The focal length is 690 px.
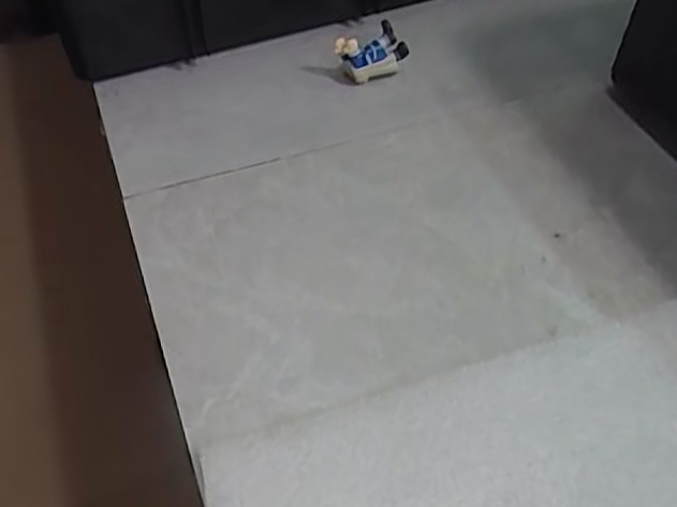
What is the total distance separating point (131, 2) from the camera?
17.04 inches

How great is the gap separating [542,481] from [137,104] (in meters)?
0.337

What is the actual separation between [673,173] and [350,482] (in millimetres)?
271

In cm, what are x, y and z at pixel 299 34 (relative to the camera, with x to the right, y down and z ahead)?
(-2.8, -16.0, 51.2)

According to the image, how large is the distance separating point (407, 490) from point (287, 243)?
0.148 metres

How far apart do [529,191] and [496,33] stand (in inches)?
6.68

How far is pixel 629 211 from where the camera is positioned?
393 millimetres

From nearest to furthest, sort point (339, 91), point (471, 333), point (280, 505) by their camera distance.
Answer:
point (280, 505)
point (471, 333)
point (339, 91)

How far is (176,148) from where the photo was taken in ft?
1.408

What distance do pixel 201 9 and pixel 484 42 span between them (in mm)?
200

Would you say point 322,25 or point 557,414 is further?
point 322,25

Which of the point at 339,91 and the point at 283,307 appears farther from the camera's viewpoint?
the point at 339,91

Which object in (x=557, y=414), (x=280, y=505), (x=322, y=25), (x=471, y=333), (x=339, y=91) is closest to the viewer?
(x=280, y=505)

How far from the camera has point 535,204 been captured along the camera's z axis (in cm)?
39.2

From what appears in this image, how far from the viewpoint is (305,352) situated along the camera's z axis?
327 millimetres

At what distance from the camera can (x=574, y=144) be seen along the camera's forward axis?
431mm

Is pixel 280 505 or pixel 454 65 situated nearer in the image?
pixel 280 505

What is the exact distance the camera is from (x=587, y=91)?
468 millimetres

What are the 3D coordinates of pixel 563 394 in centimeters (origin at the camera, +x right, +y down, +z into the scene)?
(9.9, 6.2, 30.7)

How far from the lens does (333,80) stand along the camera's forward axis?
1.547ft

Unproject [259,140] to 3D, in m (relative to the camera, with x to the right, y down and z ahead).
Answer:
(-0.049, -0.069, 0.427)

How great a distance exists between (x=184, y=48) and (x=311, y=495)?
1.075ft

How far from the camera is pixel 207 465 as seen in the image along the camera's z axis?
28.2 centimetres
